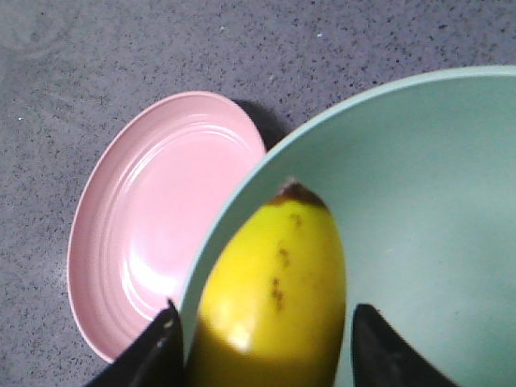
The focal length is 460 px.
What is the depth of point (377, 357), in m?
0.09
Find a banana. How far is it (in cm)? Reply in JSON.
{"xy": [262, 363], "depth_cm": 9.3}
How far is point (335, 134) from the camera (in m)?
0.18
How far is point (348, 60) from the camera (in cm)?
29.5
